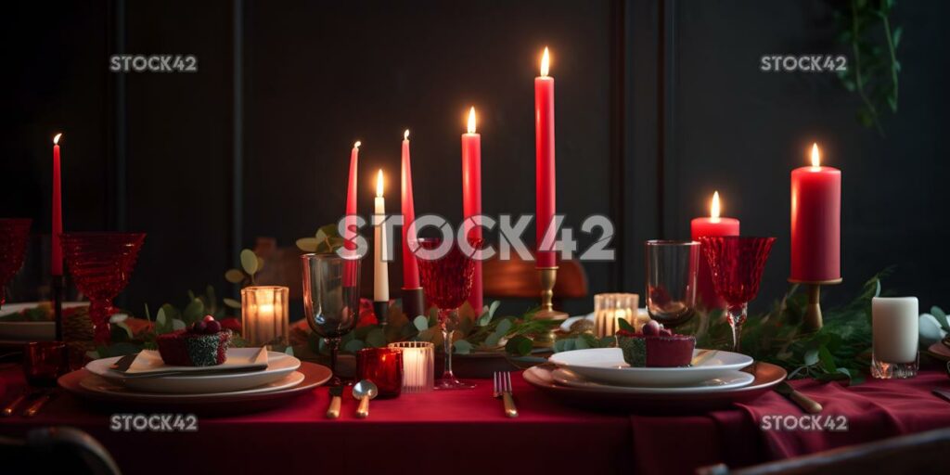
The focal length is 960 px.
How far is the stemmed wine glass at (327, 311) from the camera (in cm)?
127.0
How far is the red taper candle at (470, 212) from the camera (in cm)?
147.7
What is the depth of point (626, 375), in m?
1.104
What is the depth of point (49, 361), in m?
1.248
